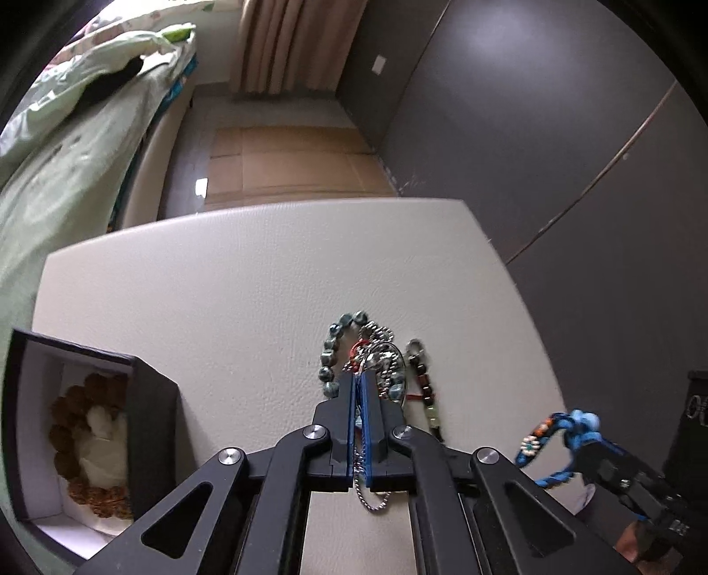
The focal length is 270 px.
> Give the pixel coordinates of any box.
<150, 416>
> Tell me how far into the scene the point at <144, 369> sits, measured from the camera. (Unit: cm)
8.4 cm
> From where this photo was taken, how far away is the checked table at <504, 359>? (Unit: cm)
no checked table in this image
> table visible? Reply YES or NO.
YES
